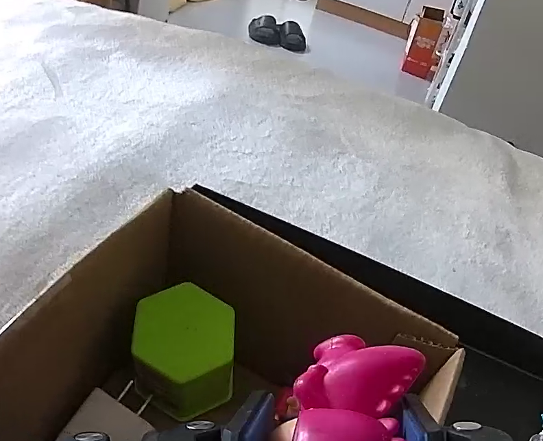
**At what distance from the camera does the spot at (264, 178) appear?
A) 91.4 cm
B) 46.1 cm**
B

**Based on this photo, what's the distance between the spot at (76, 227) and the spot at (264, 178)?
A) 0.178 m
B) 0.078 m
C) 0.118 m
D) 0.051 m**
A

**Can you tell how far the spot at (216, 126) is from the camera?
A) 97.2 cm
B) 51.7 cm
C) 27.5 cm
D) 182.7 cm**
B

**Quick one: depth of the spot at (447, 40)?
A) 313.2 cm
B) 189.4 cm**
B

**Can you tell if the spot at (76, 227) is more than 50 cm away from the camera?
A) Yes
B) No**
B

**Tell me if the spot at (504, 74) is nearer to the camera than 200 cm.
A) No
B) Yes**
B

